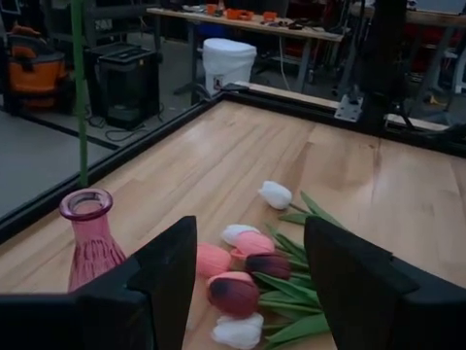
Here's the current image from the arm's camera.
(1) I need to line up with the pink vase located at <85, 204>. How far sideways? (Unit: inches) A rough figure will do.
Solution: About 4 in to the left.
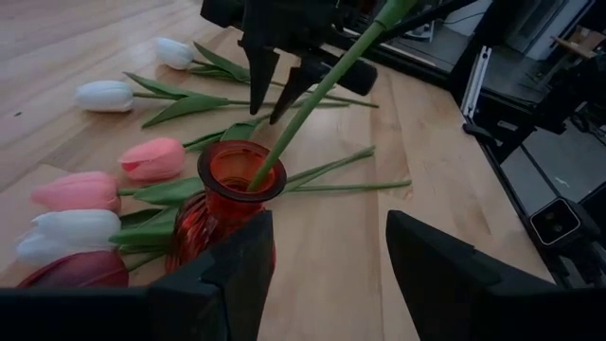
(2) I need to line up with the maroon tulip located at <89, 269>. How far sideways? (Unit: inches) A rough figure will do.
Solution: About 5 in to the left.
